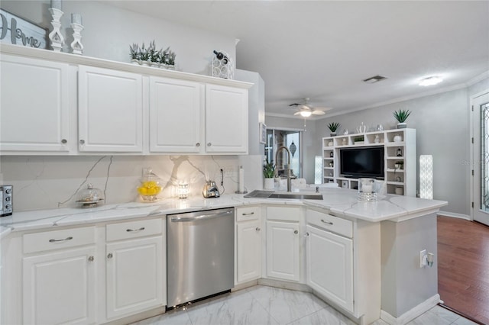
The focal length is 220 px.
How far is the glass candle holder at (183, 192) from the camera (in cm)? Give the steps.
Edges: (183, 183), (183, 199)
Physical size ≈ 16.4 cm
Size in the image = 199 - 183 = 16 px
Distance from the camera = focal length × physical size / size in the image = 220 × 16.4 / 16 = 225.5 cm
